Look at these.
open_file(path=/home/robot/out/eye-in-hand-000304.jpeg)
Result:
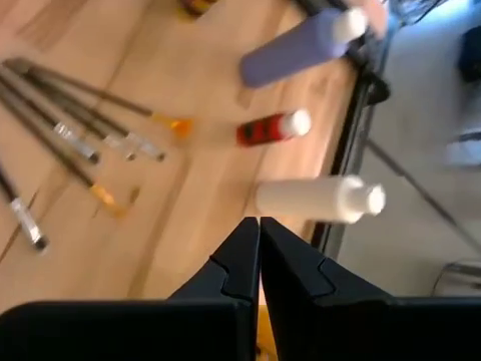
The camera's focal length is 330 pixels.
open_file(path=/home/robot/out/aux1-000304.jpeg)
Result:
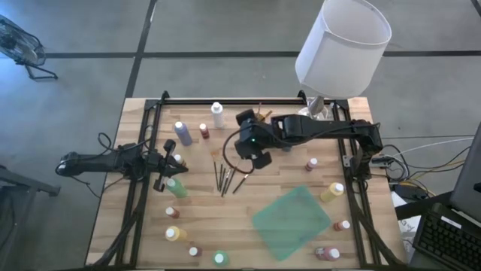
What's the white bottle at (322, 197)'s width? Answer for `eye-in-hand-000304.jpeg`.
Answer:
47 mm
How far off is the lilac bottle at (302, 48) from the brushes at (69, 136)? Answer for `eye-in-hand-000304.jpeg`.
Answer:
253 mm
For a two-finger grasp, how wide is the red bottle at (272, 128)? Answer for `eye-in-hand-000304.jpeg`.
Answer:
30 mm
